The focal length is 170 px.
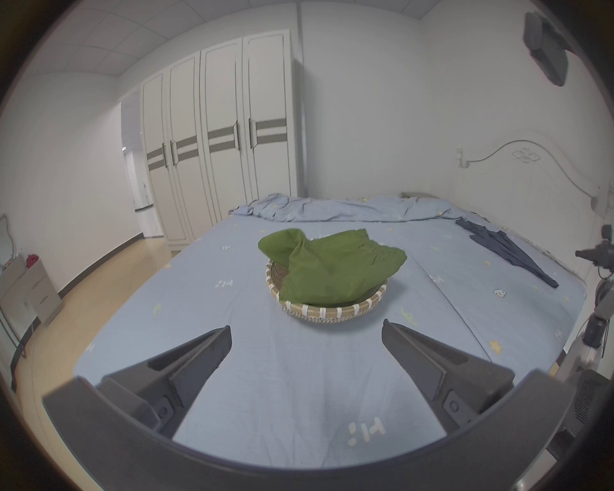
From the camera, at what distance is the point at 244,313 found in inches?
13.44

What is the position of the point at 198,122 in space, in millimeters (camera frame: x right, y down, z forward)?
(-940, -1065, 1069)

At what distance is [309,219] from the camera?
0.878 meters

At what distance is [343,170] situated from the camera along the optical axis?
1.739 meters

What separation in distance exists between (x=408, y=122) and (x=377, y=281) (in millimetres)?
2149

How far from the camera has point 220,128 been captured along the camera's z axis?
1110 mm

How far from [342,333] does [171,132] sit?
77.94 inches

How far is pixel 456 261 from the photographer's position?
0.469 meters

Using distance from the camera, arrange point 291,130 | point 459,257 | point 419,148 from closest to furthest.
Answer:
point 459,257 → point 291,130 → point 419,148

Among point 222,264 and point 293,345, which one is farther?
point 222,264

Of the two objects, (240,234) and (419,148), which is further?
(419,148)

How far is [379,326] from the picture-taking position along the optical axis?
0.297m

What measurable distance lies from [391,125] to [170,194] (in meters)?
2.489

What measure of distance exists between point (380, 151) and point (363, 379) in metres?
2.041

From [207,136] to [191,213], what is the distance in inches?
30.09

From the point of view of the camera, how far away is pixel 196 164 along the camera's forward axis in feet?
4.067

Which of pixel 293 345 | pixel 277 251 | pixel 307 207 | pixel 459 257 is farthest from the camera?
pixel 307 207

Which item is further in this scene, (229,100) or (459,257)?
(229,100)

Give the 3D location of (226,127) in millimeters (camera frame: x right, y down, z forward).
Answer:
(-668, -978, 1108)

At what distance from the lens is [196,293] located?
39.5 centimetres

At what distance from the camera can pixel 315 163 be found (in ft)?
5.615

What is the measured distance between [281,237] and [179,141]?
166.7 cm

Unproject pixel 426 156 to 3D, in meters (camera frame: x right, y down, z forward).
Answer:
(1.476, -1.097, 1.622)
